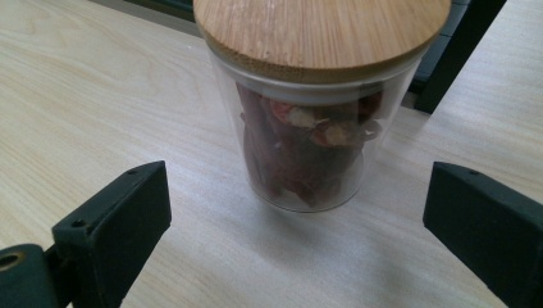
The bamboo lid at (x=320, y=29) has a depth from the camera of 0.064 meters.
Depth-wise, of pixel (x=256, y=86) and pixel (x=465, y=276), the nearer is pixel (x=256, y=86).
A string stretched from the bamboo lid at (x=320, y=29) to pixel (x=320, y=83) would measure 0.014 meters.
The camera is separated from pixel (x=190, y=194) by 0.138 meters.
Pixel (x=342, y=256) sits 0.117 meters from the camera.
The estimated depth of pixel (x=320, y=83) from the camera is 0.061 meters.
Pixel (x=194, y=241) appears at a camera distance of 0.125 meters.
